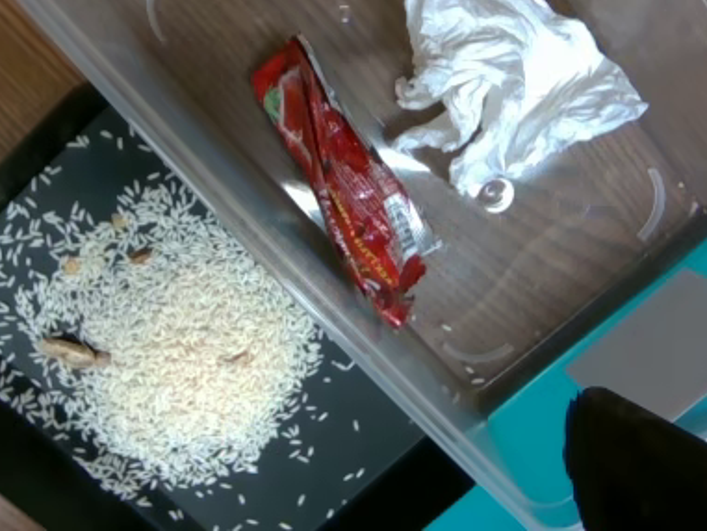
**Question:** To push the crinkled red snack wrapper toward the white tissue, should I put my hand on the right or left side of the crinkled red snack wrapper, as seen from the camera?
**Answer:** left

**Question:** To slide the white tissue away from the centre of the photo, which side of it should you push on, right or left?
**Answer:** left

